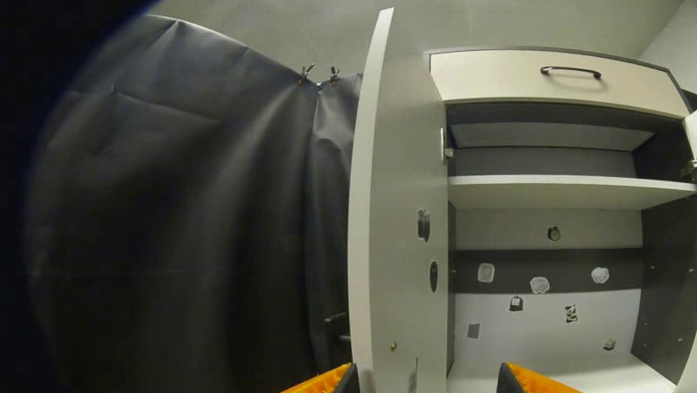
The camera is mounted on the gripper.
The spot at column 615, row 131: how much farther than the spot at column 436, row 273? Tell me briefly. 4.1 centimetres behind.
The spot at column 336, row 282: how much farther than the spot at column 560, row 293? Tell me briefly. 26.2 centimetres behind.
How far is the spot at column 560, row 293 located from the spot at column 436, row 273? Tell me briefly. Somewhere around 38.7 centimetres.
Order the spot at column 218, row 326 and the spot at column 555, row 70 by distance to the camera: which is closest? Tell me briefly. Looks like the spot at column 555, row 70.
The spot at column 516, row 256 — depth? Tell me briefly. Around 48.6 centimetres.
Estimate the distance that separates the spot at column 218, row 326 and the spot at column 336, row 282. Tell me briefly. Roughly 33.2 centimetres in a straight line.
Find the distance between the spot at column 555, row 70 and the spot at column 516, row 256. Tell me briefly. The distance is about 43.0 centimetres.
